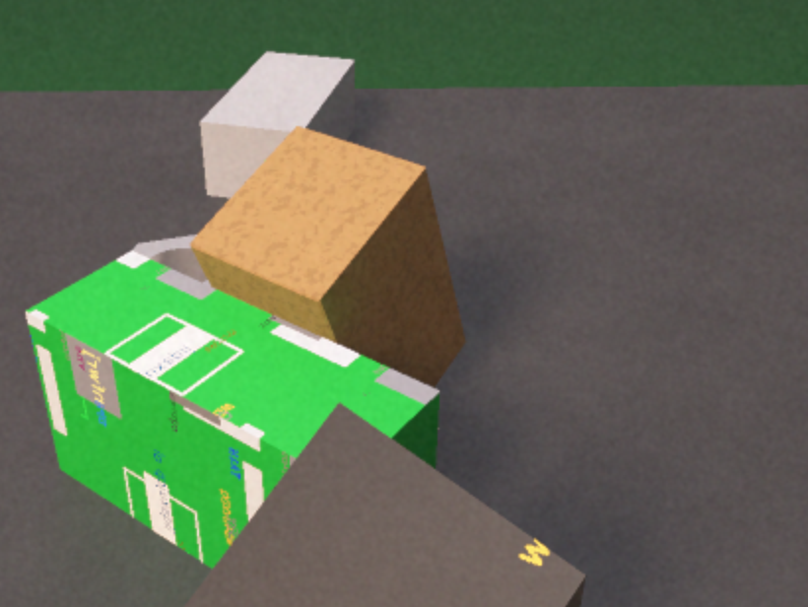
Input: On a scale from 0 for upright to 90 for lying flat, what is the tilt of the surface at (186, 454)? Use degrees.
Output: 0
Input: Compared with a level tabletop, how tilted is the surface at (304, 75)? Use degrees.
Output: 0
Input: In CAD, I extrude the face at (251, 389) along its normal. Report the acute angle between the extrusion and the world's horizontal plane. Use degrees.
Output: 90
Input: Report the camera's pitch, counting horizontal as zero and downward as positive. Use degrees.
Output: 35
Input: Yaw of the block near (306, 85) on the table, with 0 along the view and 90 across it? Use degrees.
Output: 12
